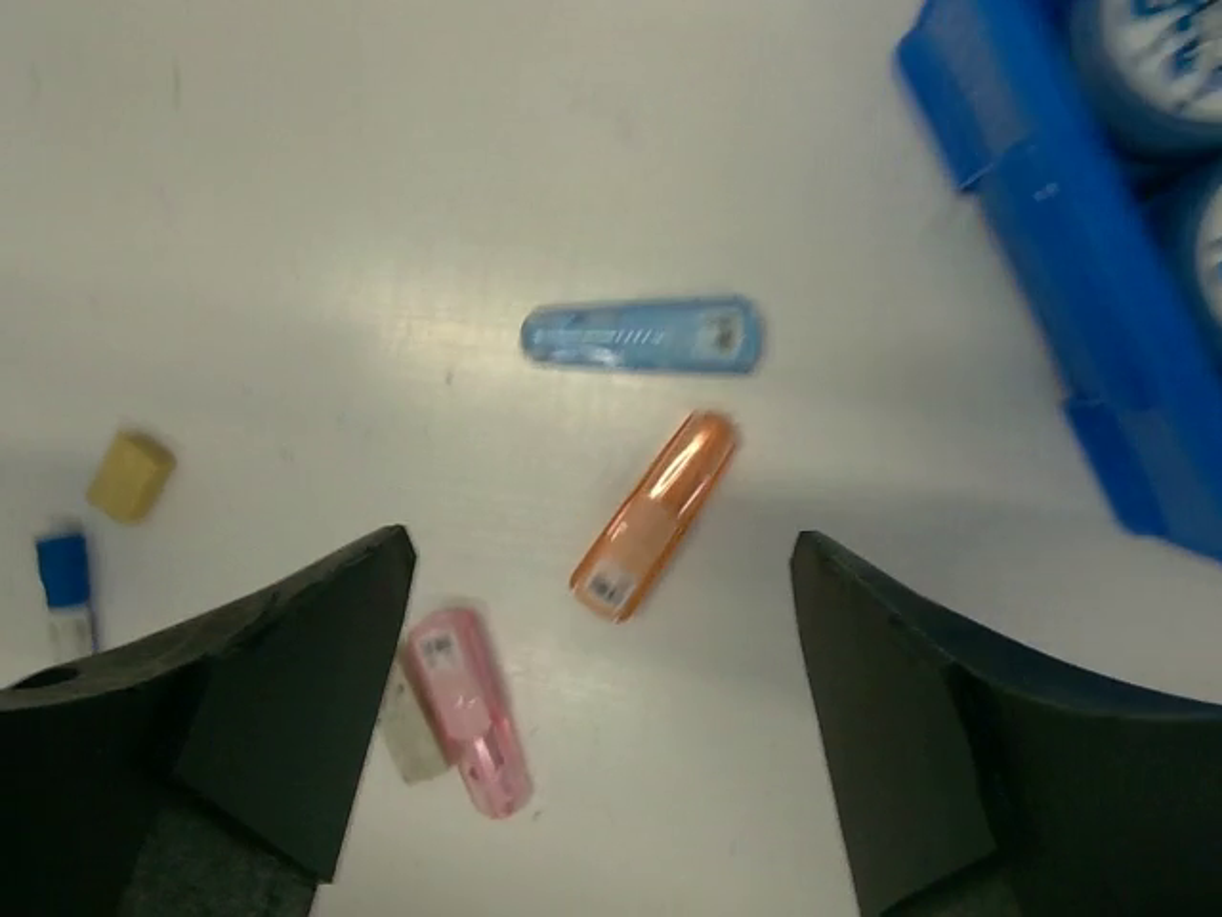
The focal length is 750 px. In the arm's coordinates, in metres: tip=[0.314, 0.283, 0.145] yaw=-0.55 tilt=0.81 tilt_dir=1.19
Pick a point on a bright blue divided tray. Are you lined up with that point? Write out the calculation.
Bright blue divided tray: at (986, 71)
Going straight down, the gripper lands at: (672, 481)
Offset right in the image ~ 0.088 m
Offset up in the image ~ 0.115 m
Image right, in the arm's axes = (cos(yaw), sin(yaw)) = (cos(-0.55), sin(-0.55)) = (0.853, -0.523)
Image up, in the arm's axes = (-sin(yaw), cos(yaw)) = (0.523, 0.853)
Move = offset right * image right + offset up * image up = 0.088 * (0.853, -0.523) + 0.115 * (0.523, 0.853) = (0.135, 0.052) m
Target = tip + move = (0.314, 0.283) + (0.135, 0.052) = (0.449, 0.335) m
Length of the move = sqrt(0.135**2 + 0.052**2) = 0.145 m
Lined up (within 0.02 m)? 0.145 >= 0.02, so no
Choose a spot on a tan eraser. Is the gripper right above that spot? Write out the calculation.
Tan eraser: at (134, 472)
Going straight down, the gripper lands at: (672, 481)
Offset right in the image ~ -0.218 m
Offset up in the image ~ -0.001 m
Image right, in the arm's axes = (cos(yaw), sin(yaw)) = (cos(-0.55), sin(-0.55)) = (0.853, -0.523)
Image up, in the arm's axes = (-sin(yaw), cos(yaw)) = (0.523, 0.853)
Move = offset right * image right + offset up * image up = -0.218 * (0.853, -0.523) + (-0.001) * (0.523, 0.853) = (-0.186, 0.113) m
Target = tip + move = (0.314, 0.283) + (-0.186, 0.113) = (0.128, 0.396) m
Length of the move = sqrt((-0.186)**2 + 0.113**2) = 0.218 m
Lined up (within 0.02 m)? 0.218 >= 0.02, so no
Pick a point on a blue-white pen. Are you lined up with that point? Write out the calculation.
Blue-white pen: at (62, 553)
Going straight down, the gripper lands at: (672, 481)
Offset right in the image ~ -0.255 m
Offset up in the image ~ -0.037 m
Image right, in the arm's axes = (cos(yaw), sin(yaw)) = (cos(-0.55), sin(-0.55)) = (0.853, -0.523)
Image up, in the arm's axes = (-sin(yaw), cos(yaw)) = (0.523, 0.853)
Move = offset right * image right + offset up * image up = -0.255 * (0.853, -0.523) + (-0.037) * (0.523, 0.853) = (-0.237, 0.102) m
Target = tip + move = (0.314, 0.283) + (-0.237, 0.102) = (0.077, 0.385) m
Length of the move = sqrt((-0.237)**2 + 0.102**2) = 0.258 m
Lined up (within 0.02 m)? 0.258 >= 0.02, so no
